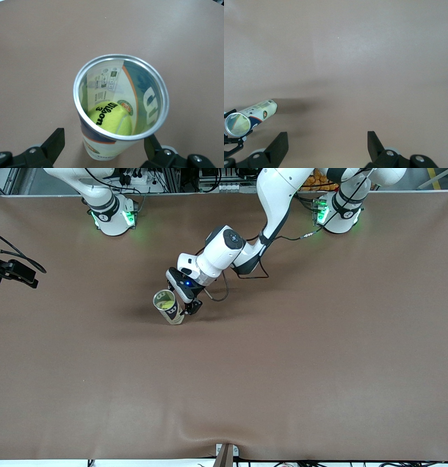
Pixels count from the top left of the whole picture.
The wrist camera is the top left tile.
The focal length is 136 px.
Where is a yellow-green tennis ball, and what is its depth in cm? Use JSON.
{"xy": [111, 119], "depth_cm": 16.6}
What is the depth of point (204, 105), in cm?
37.3
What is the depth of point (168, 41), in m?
0.492
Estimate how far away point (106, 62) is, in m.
0.125
